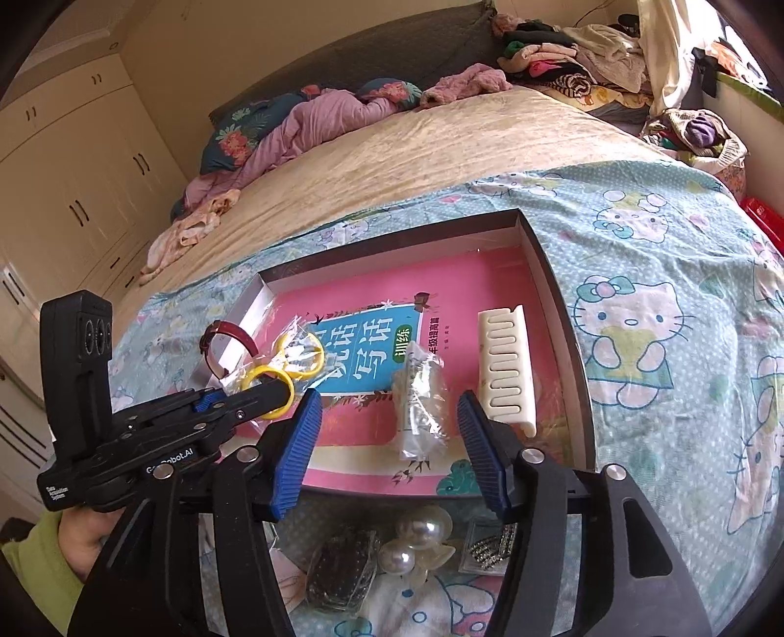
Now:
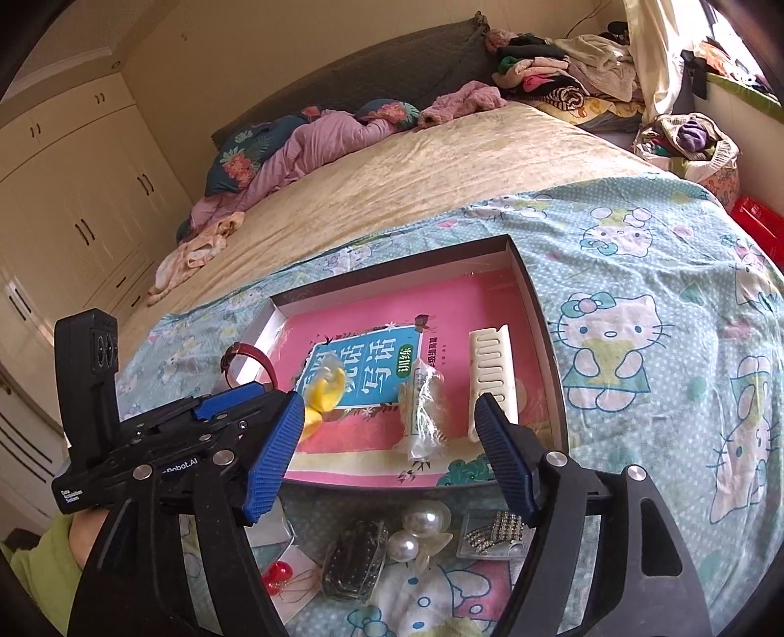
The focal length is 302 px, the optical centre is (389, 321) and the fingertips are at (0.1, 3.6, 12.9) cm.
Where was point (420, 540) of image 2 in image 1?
[417, 552]
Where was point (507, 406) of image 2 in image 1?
[524, 400]
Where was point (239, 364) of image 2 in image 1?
[221, 345]
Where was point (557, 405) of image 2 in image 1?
[579, 399]
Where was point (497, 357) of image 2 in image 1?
[512, 342]
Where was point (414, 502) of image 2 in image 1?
[410, 507]
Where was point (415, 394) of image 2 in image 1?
[408, 383]
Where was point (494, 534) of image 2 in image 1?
[502, 547]
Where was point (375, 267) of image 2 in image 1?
[371, 241]
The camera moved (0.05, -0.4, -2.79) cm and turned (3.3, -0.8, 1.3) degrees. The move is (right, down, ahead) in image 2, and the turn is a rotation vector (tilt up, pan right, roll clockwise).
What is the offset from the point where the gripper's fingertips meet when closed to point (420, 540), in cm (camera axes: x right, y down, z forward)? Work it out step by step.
In image 1: (417, 552)
Lens distortion: too large to triangulate
Depth ≈ 13.5 cm
Right of the camera ≈ 1.7 cm
Down from the camera ≈ 12.2 cm
From the fingertips = (right, down, depth) - fingertips = (1.7, 12.2, 13.5) - (0.1, 3.6, 12.9) = (1.6, 8.6, 0.6) cm
If I closed now, would that point be between the fingertips? no
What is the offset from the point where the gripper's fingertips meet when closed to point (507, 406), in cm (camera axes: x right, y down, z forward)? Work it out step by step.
In image 1: (524, 400)
Lens distortion: too large to triangulate
Depth ≈ 14.8 cm
Right of the camera ≈ 6.3 cm
Down from the camera ≈ 4.5 cm
From the fingertips = (right, down, depth) - fingertips = (6.3, 4.5, 14.8) - (0.1, 3.6, 12.9) = (6.2, 0.9, 1.9) cm
If I closed now, would that point be between the fingertips? no
